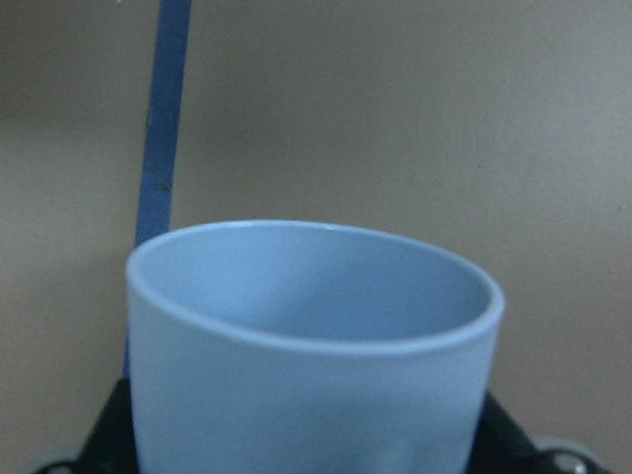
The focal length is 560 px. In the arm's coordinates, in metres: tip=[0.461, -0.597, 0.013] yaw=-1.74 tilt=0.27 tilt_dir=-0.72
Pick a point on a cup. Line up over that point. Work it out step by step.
Cup: at (309, 360)
Going straight down, the gripper lands at: (292, 394)
Offset right in the image ≈ -0.006 m, after correcting for the viewing angle (in raw pixels, the point is right of the landing spot)
Offset up in the image ≈ 0.018 m
Image right, in the arm's axes = (cos(yaw), sin(yaw)) = (cos(-1.74), sin(-1.74)) = (-0.168, -0.986)
Image up, in the arm's axes = (-sin(yaw), cos(yaw)) = (0.986, -0.168)
Move = offset right × image right + offset up × image up = -0.006 × (-0.168, -0.986) + 0.018 × (0.986, -0.168) = (0.019, 0.003) m
Target = tip + move = (0.461, -0.597) + (0.019, 0.003) = (0.480, -0.594) m
Length of the move = √(0.019² + 0.003²) = 0.019 m
Lined up before the move (within 0.02 m)? 0.019 < 0.02, so yes
